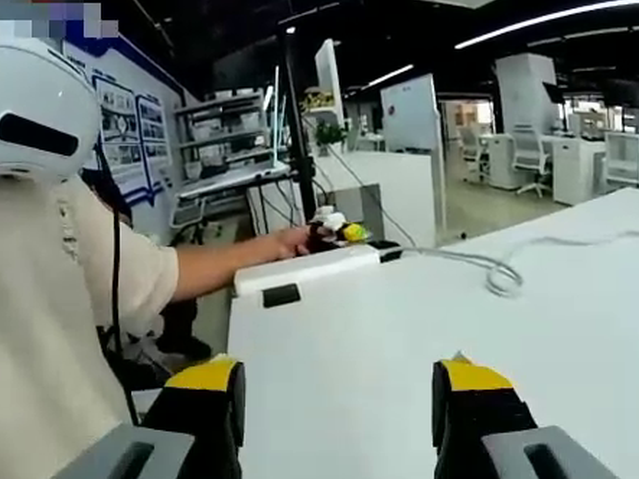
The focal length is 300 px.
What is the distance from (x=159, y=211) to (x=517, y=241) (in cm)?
348.0

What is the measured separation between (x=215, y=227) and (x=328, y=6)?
3654 millimetres

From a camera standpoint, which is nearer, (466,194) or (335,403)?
(335,403)

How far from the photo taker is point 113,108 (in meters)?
2.08

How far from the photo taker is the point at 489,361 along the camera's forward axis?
22.7 centimetres

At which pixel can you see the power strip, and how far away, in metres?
[309, 269], 0.456 metres

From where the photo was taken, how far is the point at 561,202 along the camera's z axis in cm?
279.9

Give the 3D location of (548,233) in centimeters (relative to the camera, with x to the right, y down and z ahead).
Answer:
(42.2, -0.8, 44.5)

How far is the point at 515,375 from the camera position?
200 millimetres

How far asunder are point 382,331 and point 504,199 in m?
3.81

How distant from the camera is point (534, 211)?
108.45 inches

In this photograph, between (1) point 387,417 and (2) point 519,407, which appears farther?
(1) point 387,417

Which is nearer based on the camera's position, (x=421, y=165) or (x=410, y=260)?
(x=410, y=260)

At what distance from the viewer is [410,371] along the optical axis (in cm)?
24.3

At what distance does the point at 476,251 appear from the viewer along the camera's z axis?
442 mm

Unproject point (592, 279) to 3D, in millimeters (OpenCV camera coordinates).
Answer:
(363, 59, 282)

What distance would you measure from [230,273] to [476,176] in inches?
199.34

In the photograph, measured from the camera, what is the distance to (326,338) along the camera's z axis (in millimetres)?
312

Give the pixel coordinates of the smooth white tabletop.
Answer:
(599, 338)
